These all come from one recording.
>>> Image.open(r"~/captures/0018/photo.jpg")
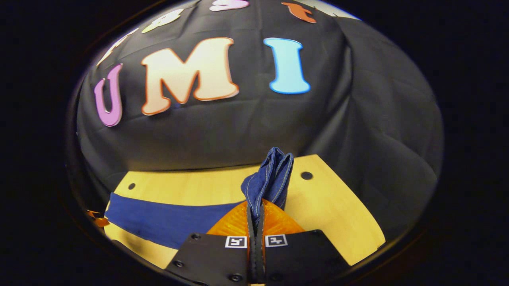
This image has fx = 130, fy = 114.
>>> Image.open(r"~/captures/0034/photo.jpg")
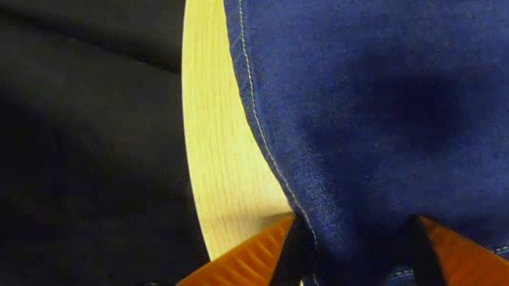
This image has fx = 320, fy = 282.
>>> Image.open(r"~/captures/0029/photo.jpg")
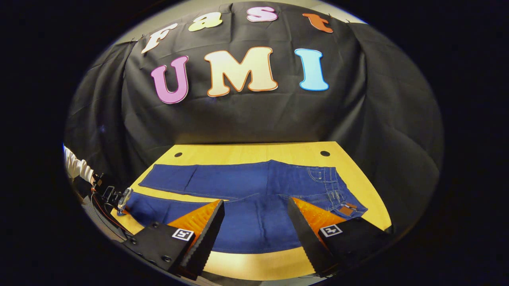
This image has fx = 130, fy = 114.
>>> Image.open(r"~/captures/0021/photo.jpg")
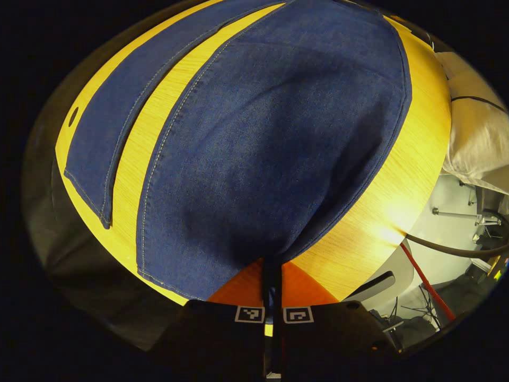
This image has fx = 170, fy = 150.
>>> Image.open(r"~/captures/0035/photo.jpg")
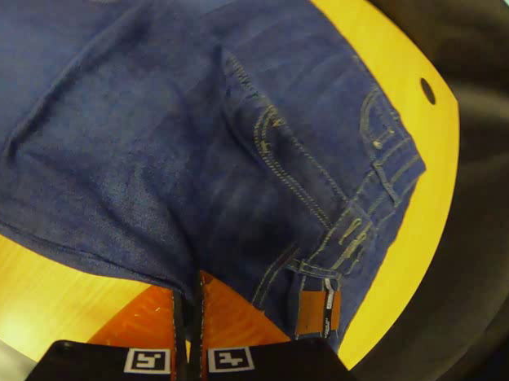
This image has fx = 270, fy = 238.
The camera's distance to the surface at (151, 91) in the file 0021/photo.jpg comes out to 15.4cm.
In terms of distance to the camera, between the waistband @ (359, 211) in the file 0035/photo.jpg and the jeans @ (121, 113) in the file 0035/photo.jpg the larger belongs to the waistband.
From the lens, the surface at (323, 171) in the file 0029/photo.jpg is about 46.5cm away.
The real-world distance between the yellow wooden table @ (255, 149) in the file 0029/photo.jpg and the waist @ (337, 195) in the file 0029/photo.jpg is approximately 48.5cm.
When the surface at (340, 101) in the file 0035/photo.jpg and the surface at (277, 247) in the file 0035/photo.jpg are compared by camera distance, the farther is the surface at (340, 101) in the file 0035/photo.jpg.
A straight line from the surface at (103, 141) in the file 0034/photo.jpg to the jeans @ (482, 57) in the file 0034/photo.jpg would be 54.0cm long.
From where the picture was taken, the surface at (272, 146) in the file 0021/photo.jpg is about 13.8cm away.
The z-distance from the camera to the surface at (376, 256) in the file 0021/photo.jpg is 13.9cm.
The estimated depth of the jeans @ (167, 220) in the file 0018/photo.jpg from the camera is 25.9cm.
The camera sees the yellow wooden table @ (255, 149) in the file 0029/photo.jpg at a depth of 69.6cm.
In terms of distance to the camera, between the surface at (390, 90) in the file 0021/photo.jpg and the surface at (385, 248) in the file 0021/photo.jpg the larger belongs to the surface at (385, 248) in the file 0021/photo.jpg.
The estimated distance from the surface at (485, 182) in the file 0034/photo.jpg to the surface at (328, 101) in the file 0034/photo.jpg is 9.0cm.
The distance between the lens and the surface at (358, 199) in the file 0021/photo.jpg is 13.4cm.
